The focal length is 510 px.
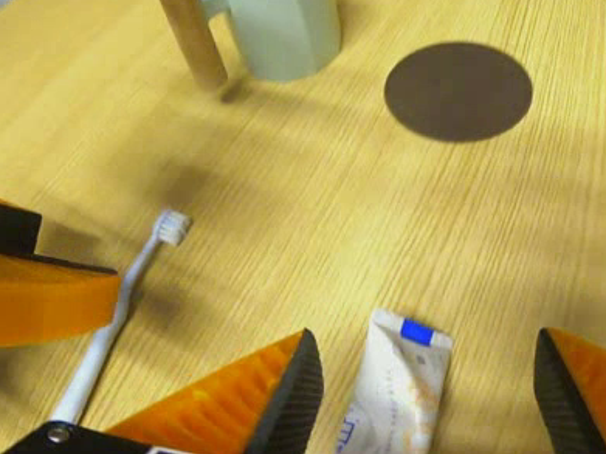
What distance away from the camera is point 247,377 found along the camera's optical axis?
133 mm

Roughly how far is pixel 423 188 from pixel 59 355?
23.2 centimetres

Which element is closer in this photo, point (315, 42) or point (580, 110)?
point (580, 110)

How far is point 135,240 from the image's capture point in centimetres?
27.9

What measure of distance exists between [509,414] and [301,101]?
0.773ft

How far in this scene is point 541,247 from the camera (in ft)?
0.711

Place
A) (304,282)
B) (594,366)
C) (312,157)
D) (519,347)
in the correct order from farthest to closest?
(312,157)
(304,282)
(519,347)
(594,366)

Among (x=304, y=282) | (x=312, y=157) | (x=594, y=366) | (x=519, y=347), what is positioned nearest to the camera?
(x=594, y=366)

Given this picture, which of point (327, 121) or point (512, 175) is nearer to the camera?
point (512, 175)

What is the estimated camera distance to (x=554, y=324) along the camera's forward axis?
7.74 inches

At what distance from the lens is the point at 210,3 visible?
0.866 feet

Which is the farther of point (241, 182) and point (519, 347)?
point (241, 182)

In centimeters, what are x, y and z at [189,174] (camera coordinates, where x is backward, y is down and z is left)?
(-29.6, -3.4, 7.0)

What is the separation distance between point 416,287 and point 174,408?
0.457 ft

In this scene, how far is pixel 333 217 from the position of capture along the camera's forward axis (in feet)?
0.839

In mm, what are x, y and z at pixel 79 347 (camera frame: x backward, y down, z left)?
(-250, 81, 126)

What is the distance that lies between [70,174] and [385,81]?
9.10 inches

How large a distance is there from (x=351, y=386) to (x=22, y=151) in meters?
0.318

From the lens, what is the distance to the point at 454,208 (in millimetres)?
240

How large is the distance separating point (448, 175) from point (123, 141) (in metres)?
0.221

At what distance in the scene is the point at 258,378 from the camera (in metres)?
0.132

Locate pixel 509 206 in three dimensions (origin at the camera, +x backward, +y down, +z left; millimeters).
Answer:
(-232, -9, -102)

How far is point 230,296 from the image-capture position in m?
0.247
